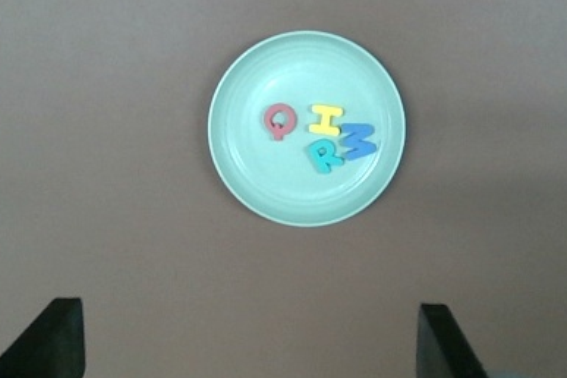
The straight-line distance between the gripper tips and the green plate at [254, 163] is 43.7 cm.
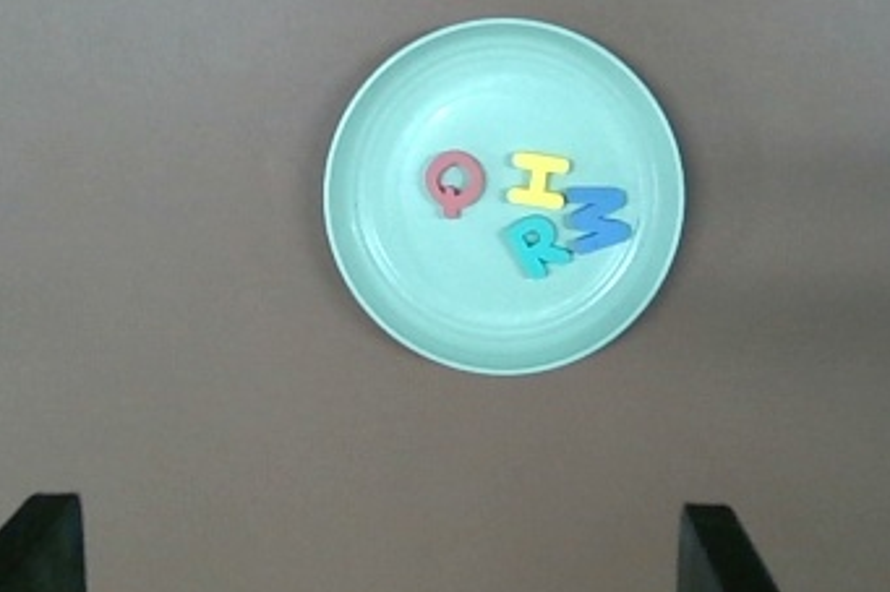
The straight-line distance between the gripper tips and the pale green plate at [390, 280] is 42.1 cm.
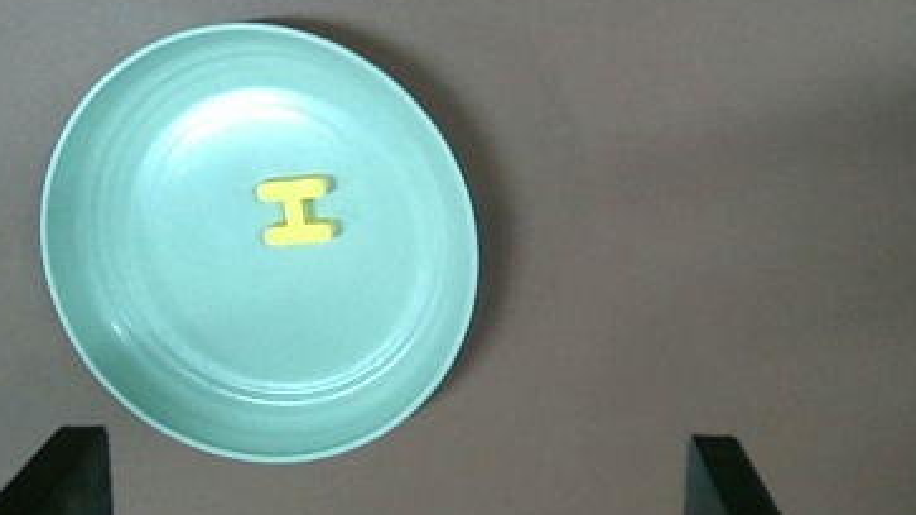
The straight-line distance between the gripper tips and the green plate at [129, 331] is 33.1 cm.
